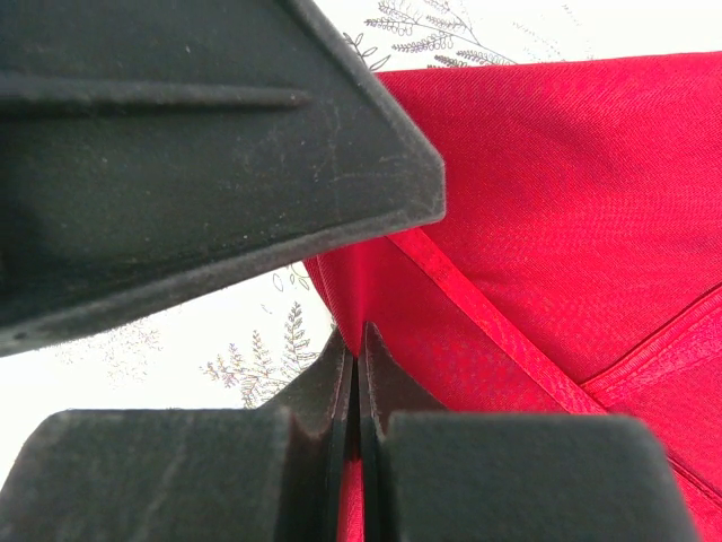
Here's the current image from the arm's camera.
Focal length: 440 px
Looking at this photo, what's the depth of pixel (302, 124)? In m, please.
I'd estimate 0.065 meters.

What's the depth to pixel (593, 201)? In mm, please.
The camera is 134 millimeters from pixel (593, 201).

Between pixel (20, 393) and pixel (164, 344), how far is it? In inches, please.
My estimate is 3.3 inches.

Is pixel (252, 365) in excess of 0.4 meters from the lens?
No.

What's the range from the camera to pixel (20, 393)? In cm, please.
Its depth is about 20.1 centimeters.

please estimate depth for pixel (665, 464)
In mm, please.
About 32 millimeters from the camera.

